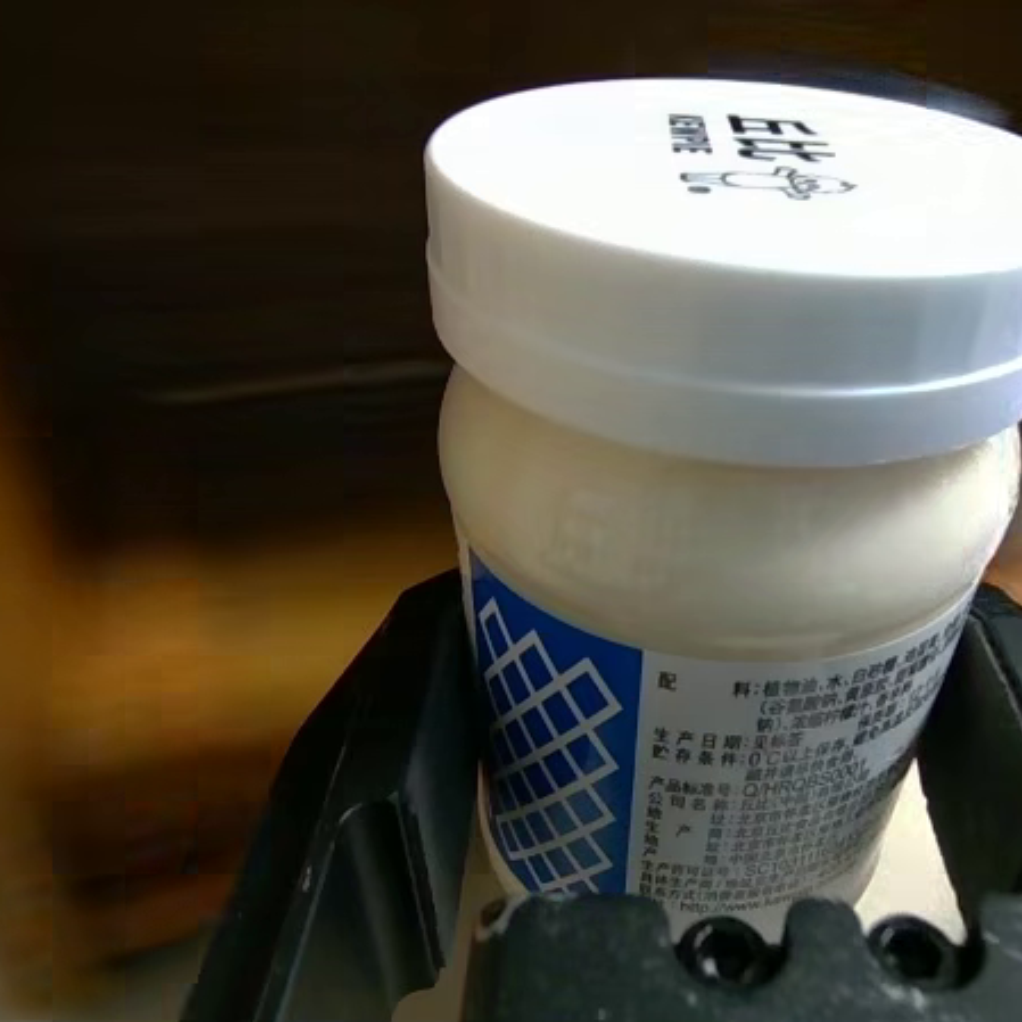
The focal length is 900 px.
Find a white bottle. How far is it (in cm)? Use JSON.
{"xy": [754, 319], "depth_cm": 5.4}
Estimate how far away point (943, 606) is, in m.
0.07
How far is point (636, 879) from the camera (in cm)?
8.6
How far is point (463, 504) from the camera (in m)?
0.07
